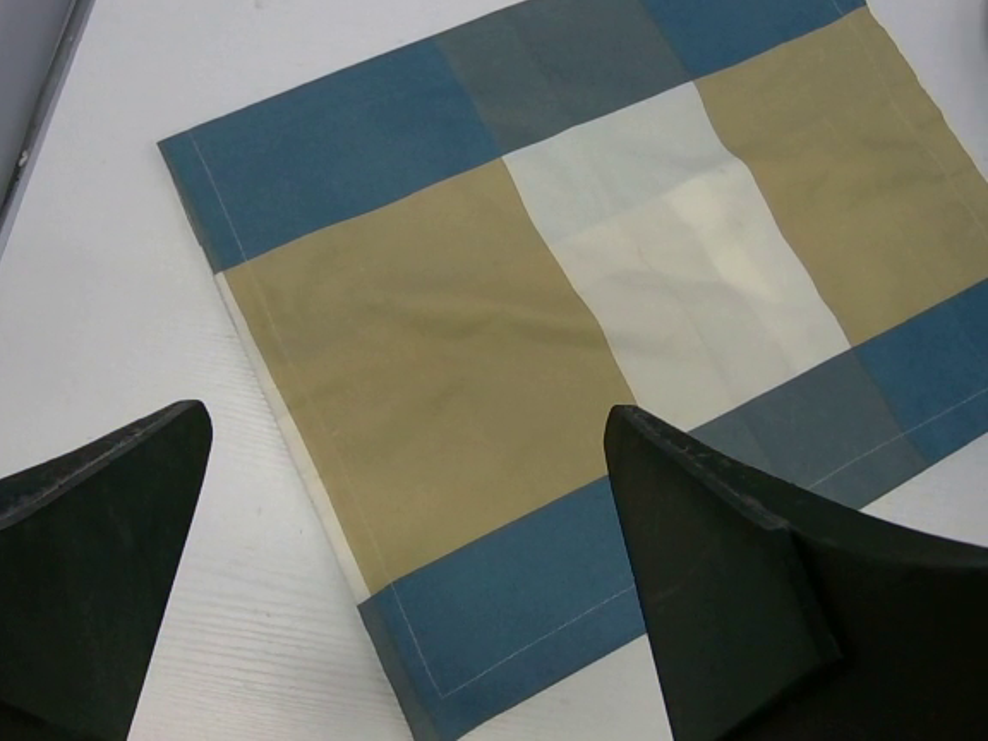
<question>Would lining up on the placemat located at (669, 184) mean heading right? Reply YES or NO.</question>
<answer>YES</answer>
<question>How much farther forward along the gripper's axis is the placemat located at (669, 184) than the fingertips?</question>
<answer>0.245 m</answer>
